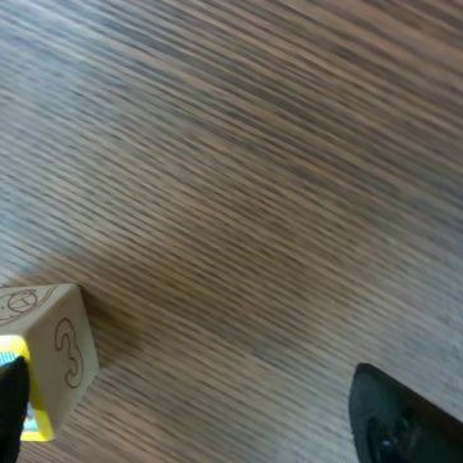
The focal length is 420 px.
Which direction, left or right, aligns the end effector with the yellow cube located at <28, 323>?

left

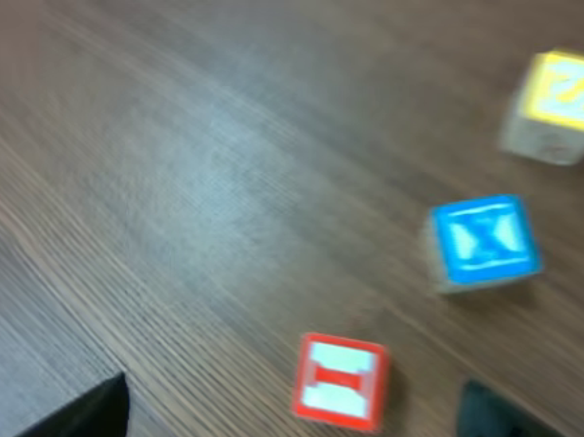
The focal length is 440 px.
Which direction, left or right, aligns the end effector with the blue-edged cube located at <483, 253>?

right

